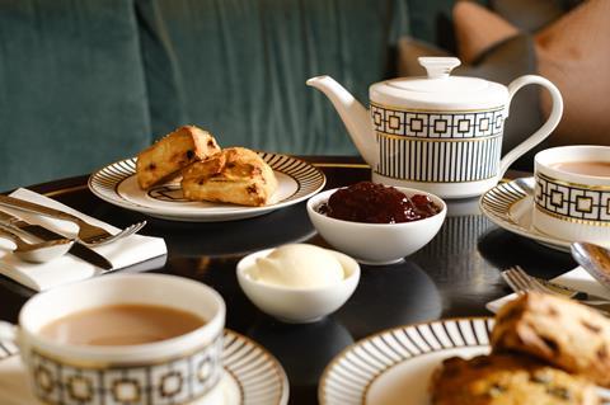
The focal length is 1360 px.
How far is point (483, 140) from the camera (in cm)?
124.6
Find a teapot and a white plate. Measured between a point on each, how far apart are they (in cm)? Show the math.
Teapot: at (436, 128), depth ≈ 123.4 cm
White plate: at (192, 211), depth ≈ 116.5 cm
Difference in the image plane ≈ 22.8 cm
Depth difference = 123.4 - 116.5 = 6.9 cm
Straight-line distance = √(difference in the image plane² + depth difference²) = √(22.8² + 6.9²) = 23.8 cm
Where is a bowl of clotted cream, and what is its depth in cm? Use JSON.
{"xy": [298, 281], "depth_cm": 96.9}
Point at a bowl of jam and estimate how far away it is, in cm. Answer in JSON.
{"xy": [376, 220], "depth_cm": 106.6}
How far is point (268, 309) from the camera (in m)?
0.976
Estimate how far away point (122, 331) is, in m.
0.825
